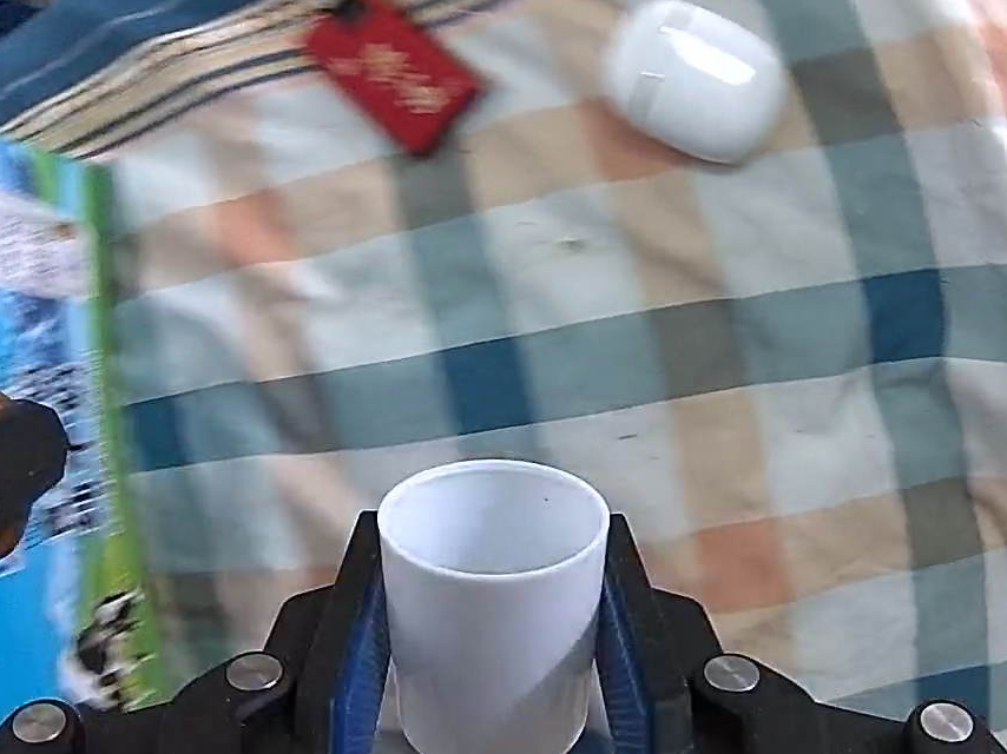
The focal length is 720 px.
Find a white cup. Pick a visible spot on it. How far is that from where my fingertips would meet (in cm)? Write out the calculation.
Where the fingertips would meet: pixel (500, 543), depth ≈ 12.9 cm
White cup: pixel (493, 608), depth ≈ 9.2 cm
Forward = object depth - fingertip depth = 9.2 - 12.9 = -3.7 cm
Right of the fingertips ≈ -0.1 cm
Down from the fingertips ≈ -0.1 cm
Distance = sqrt(forward^2 + right^2 + down^2) = sqrt((-3.7)^2 + (-0.1)^2 + (-0.1)^2) = 3.7 cm
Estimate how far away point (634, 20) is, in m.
0.228
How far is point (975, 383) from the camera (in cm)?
21.2
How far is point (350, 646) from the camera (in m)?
0.085
